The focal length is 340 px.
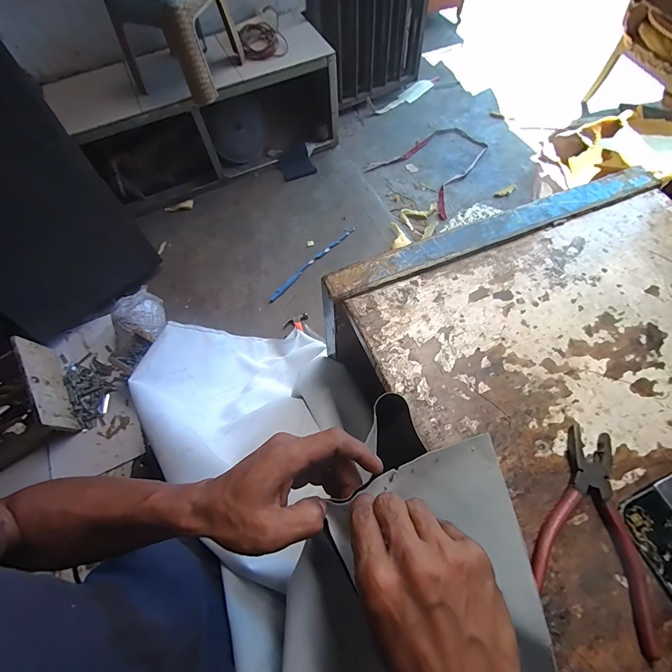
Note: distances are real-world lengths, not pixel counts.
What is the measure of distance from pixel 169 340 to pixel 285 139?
3.818 feet

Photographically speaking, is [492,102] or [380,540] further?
[492,102]

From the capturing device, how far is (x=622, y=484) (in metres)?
0.37

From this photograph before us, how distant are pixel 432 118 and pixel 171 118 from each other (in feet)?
4.76

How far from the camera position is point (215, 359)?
3.400 ft

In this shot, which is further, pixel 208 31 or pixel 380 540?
pixel 208 31

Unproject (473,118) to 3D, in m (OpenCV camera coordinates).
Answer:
(0.819, -1.294, 2.028)

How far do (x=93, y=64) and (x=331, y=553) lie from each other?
2.05 meters

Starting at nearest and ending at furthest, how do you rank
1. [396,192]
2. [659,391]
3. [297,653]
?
[297,653] → [659,391] → [396,192]

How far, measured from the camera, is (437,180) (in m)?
1.75

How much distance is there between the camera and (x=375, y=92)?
6.739ft

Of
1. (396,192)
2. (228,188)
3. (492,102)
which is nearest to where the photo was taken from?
(228,188)

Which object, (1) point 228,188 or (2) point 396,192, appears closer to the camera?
(1) point 228,188

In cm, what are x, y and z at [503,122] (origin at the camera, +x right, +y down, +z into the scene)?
(97.0, -124.1, 197.9)

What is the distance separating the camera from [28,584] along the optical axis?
0.777ft

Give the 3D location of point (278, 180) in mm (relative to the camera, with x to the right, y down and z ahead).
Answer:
(-267, -726, 1586)

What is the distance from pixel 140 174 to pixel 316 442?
161.8cm

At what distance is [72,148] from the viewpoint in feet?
3.81

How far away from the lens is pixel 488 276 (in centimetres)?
49.9

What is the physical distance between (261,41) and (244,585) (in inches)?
72.17

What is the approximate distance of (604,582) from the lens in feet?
1.08

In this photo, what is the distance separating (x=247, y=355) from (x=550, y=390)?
884mm

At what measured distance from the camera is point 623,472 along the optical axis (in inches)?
14.70
